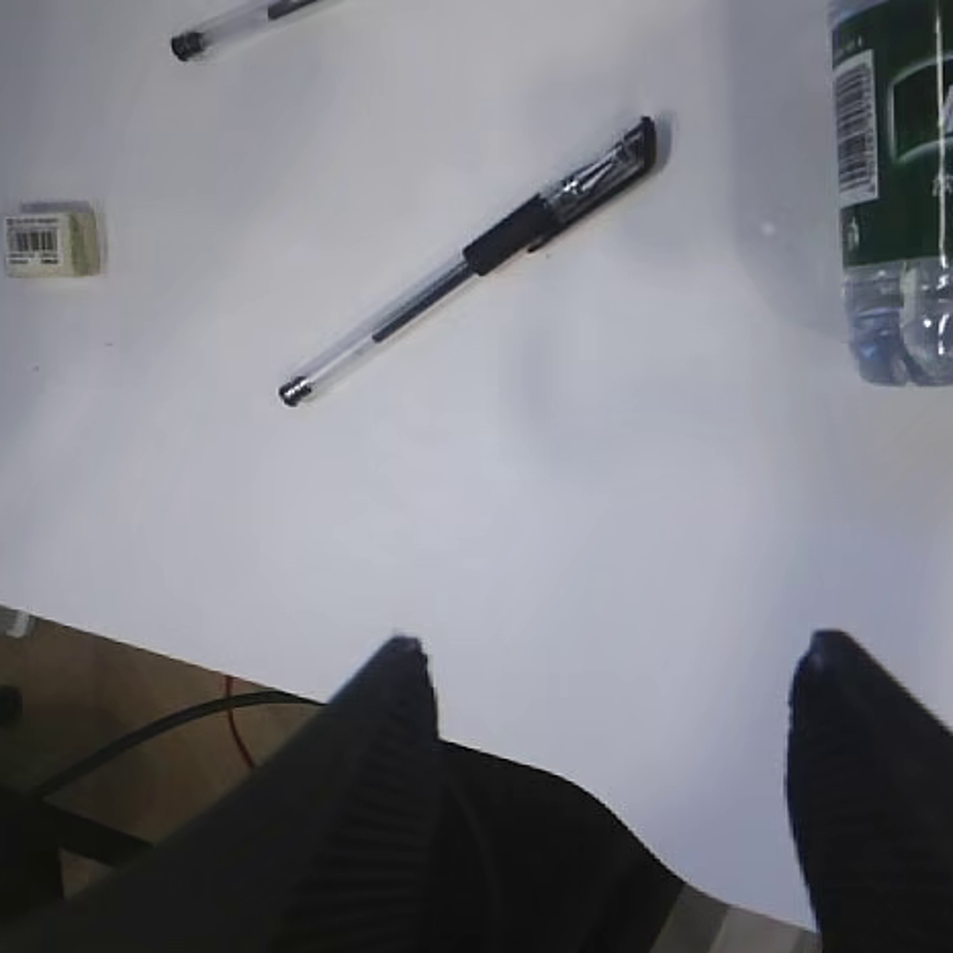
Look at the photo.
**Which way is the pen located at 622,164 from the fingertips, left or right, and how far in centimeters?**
right: 0.8 centimeters

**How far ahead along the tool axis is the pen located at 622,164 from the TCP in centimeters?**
19.0 centimeters

